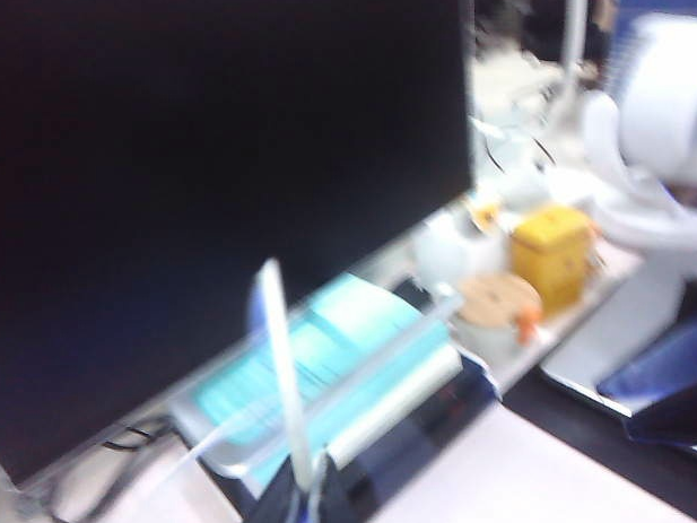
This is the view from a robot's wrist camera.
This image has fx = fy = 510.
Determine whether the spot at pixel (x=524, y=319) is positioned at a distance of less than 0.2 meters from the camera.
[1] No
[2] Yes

1

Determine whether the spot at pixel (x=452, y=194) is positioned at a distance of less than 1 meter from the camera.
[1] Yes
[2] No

1

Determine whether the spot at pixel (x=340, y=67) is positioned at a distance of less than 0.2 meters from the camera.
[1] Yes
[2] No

2

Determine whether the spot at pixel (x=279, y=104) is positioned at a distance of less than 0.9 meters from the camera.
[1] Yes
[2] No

1

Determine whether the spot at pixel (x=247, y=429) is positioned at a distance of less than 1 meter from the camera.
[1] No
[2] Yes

2

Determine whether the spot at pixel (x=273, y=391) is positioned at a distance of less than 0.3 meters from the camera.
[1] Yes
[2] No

2

